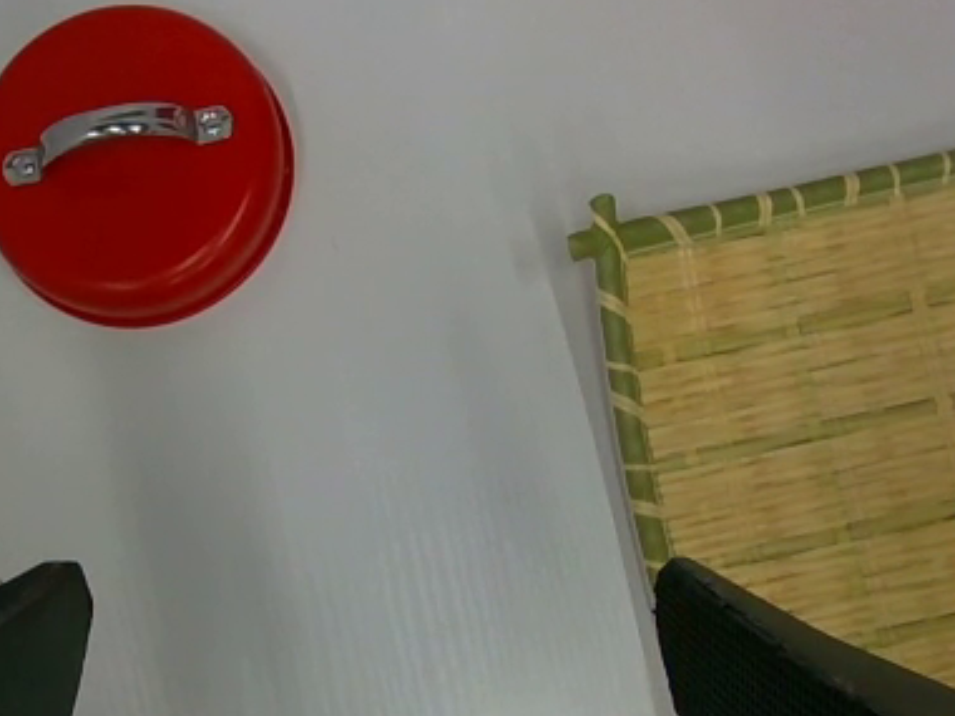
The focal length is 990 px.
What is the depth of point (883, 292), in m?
0.316
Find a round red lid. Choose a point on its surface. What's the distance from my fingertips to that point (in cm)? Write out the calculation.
Where the fingertips would meet: at (363, 585), depth: about 14.9 cm
Round red lid: at (134, 154), depth: about 32.0 cm
Forward = object depth - fingertip depth = 32.0 - 14.9 = 17.1 cm
Right of the fingertips: about -7.4 cm
Down from the fingertips: about -11.8 cm
Total distance = sqrt(forward^2 + right^2 + down^2) = sqrt(17.1^2 + (-7.4)^2 + (-11.8)^2) = 22.1 cm
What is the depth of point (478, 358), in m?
0.330
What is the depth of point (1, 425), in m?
0.341
